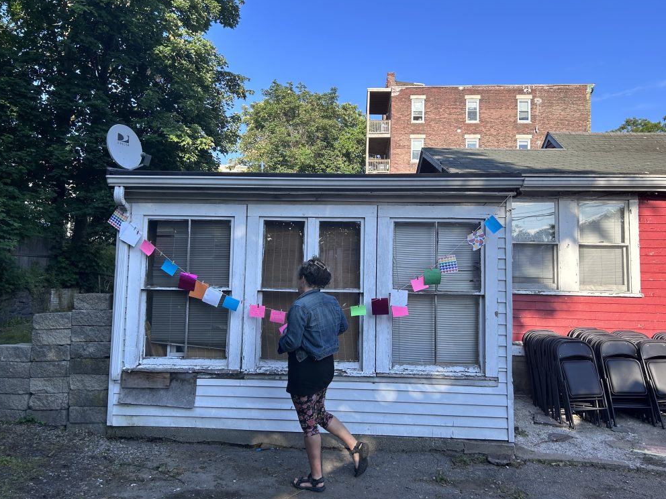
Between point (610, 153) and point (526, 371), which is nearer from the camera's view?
point (526, 371)

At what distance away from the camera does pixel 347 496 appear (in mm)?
3502

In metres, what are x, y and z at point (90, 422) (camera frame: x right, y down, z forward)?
(-2.46, 1.76, 4.55)

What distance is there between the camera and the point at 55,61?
12.9 m

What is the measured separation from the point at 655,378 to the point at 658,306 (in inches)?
76.4

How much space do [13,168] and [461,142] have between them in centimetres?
2614

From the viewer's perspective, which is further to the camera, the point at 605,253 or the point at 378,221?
the point at 605,253

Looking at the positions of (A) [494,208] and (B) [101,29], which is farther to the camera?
(B) [101,29]

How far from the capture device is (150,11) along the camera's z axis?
1314 cm

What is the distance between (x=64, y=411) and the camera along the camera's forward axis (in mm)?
4610

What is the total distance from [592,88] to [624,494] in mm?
32817

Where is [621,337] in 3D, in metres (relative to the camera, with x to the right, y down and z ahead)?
(3.55, 1.09, 5.50)

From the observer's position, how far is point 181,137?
1301 centimetres

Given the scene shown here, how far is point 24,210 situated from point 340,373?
9727mm

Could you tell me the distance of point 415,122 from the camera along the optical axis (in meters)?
30.6

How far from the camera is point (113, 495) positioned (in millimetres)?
3454

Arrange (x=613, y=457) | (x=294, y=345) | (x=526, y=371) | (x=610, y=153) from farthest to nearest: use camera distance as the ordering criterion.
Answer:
1. (x=610, y=153)
2. (x=526, y=371)
3. (x=613, y=457)
4. (x=294, y=345)

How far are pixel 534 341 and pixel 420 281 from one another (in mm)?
2316

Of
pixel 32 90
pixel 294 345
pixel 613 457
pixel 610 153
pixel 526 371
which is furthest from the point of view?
pixel 32 90

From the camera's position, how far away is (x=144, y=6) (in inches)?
512

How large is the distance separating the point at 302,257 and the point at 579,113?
31380 mm

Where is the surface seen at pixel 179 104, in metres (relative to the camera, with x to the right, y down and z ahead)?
(-4.72, -4.48, 13.79)

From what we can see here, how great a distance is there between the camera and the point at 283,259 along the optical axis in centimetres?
465
